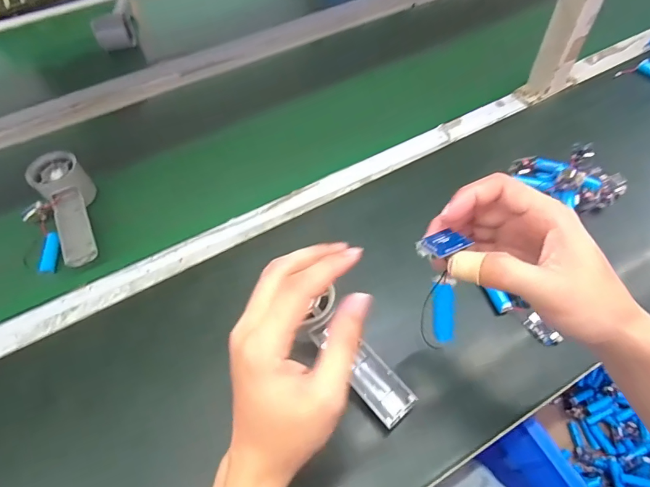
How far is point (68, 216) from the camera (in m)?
0.437
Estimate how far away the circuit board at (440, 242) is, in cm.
24.2
